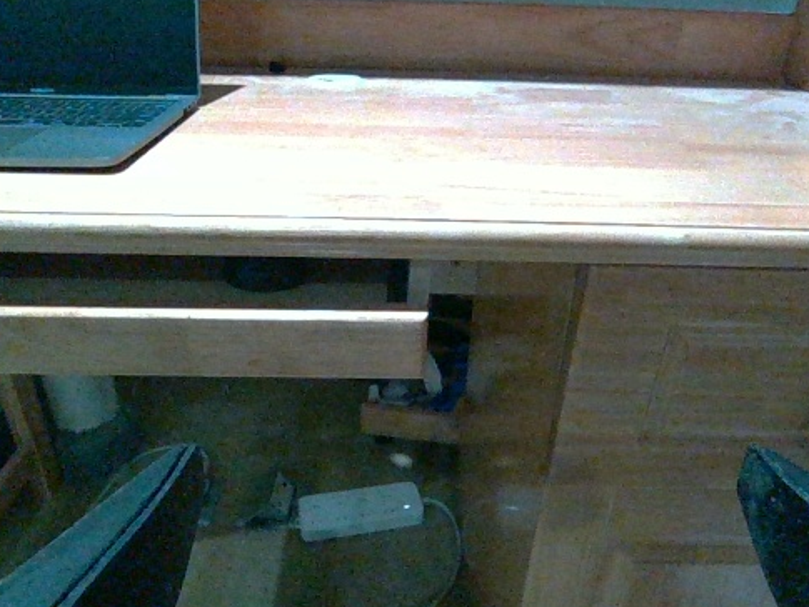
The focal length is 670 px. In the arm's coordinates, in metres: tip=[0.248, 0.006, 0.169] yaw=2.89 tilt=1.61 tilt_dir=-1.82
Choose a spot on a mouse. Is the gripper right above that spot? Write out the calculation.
Mouse: at (271, 274)
Going straight down, the gripper lands: below the image
Gap right in the image ~ -0.090 m
Gap up in the image ~ 0.281 m
Image right, in the arm's axes = (cos(yaw), sin(yaw)) = (cos(2.89), sin(2.89)) = (-0.969, 0.249)
Image up, in the arm's axes = (-sin(yaw), cos(yaw)) = (-0.249, -0.969)
Move = gap right * image right + gap up * image up = -0.090 * (-0.969, 0.249) + 0.281 * (-0.249, -0.969) = (0.017, -0.295) m
New position = tip + move = (0.248, 0.006) + (0.017, -0.295) = (0.265, -0.289) m
Length of the move = sqrt(0.017**2 + (-0.295)**2) = 0.295 m
Lined up (within 0.02 m)? 0.295 >= 0.02, so no
